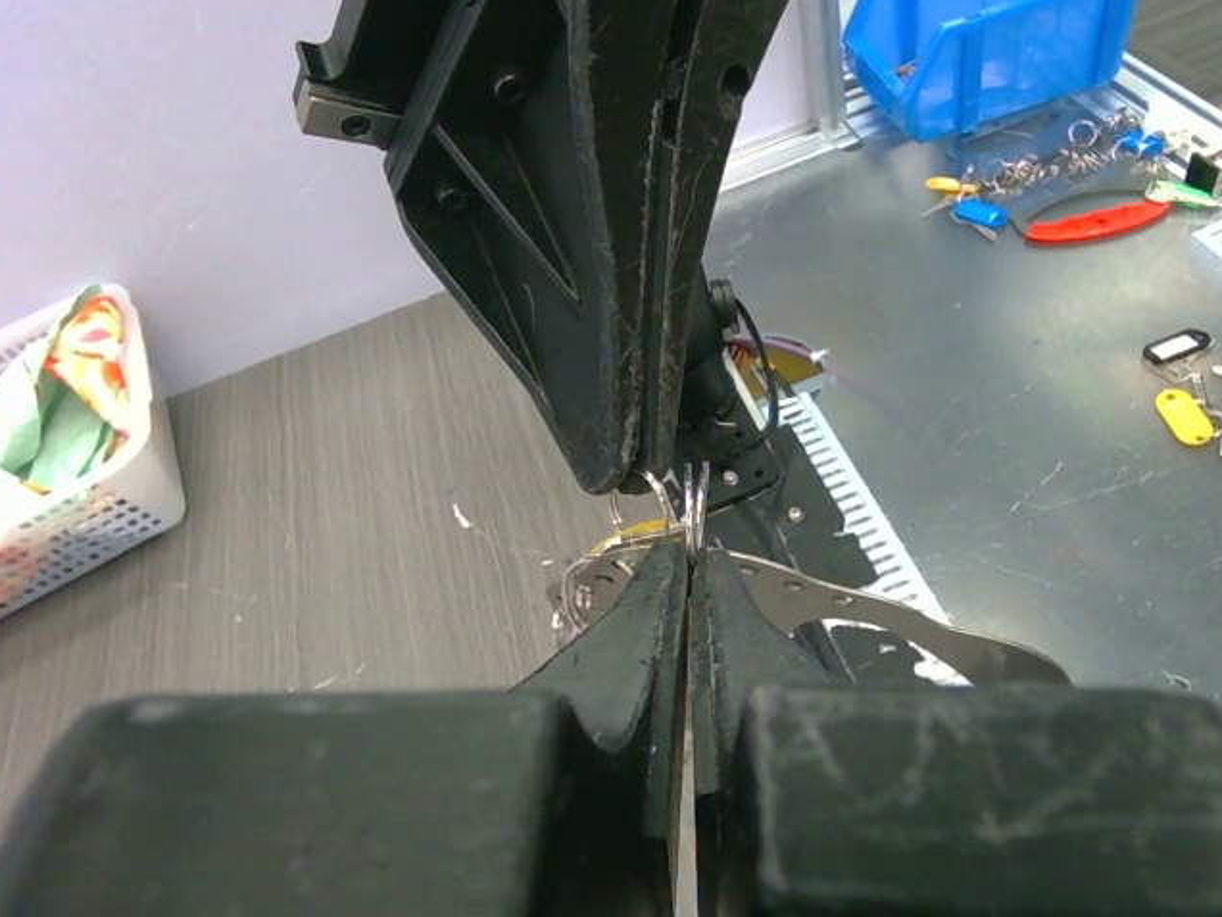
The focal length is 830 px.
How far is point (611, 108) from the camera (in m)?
0.139
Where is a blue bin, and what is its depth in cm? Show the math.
Position in the image: (1002, 52)
Edges: (852, 68), (1117, 68)
Size in the image = 1117 - 852 = 265 px
Physical size: about 25.0 cm
Distance = focal length * physical size / size in the image = 830 * 25.0 / 265 = 78.3 cm
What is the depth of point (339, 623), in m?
0.595
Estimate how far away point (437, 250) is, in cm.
17.6
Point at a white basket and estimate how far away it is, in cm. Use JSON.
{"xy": [120, 504], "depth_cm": 62.6}
